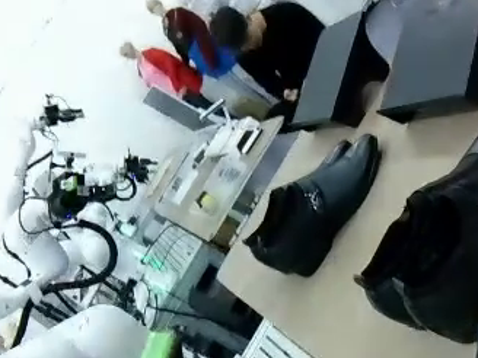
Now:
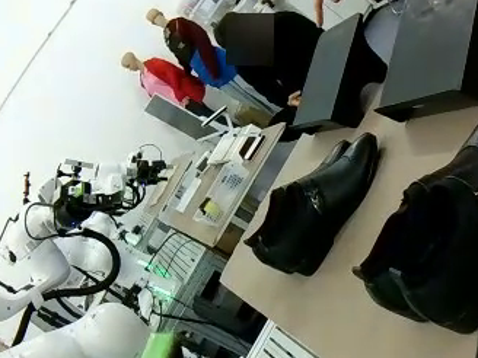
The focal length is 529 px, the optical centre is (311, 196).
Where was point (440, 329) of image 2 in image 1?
[441, 339]
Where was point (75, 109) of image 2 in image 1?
[72, 98]
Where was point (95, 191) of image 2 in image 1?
[89, 183]
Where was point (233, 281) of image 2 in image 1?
[231, 280]
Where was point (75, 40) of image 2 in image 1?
[73, 28]
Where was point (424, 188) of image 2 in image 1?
[428, 197]
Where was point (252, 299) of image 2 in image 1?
[249, 298]
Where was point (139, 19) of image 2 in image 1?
[138, 8]
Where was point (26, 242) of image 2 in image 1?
[22, 236]
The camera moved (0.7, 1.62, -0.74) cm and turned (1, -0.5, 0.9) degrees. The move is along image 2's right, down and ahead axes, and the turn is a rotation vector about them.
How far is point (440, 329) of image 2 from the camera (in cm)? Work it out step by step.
Same point in image 1: (441, 339)
Lens distortion: too large to triangulate
Depth by eye ~ 54.1 cm
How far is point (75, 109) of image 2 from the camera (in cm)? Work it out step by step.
Same point in image 1: (72, 98)
Lens distortion: too large to triangulate
Depth by eye ~ 431.1 cm
